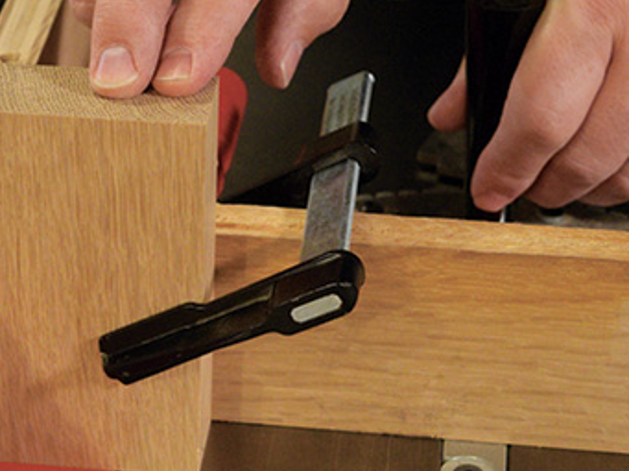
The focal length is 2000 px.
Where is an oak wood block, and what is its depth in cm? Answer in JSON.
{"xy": [85, 263], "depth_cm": 69.9}
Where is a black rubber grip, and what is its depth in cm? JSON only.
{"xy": [497, 47], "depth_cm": 78.8}
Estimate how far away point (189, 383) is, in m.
0.72
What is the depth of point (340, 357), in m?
0.74
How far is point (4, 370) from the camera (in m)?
0.73
